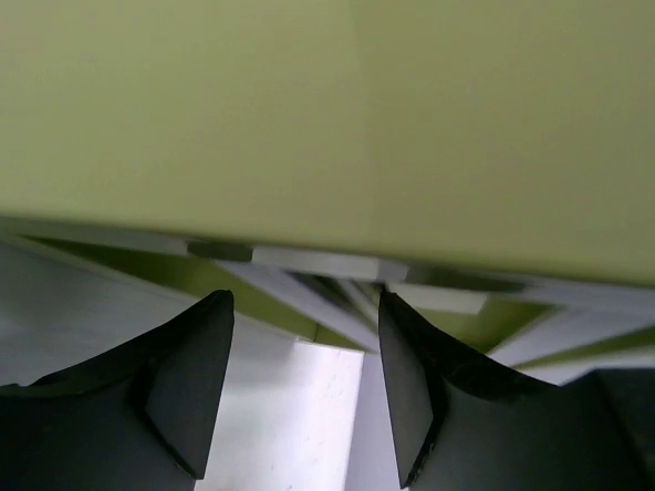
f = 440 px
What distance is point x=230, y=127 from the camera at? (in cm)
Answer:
6.1 centimeters.
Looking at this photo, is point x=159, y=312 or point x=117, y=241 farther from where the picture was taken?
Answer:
Point x=159, y=312.
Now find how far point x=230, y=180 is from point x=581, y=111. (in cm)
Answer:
4.5 centimeters.
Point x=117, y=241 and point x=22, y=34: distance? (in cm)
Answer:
3.9 centimeters.
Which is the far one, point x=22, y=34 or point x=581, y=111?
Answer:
Point x=22, y=34.
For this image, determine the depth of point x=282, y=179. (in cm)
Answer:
5.8 centimeters.
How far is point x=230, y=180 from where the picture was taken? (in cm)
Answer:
6.0 centimeters.
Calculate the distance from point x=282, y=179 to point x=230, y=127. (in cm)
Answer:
1.1 centimeters.
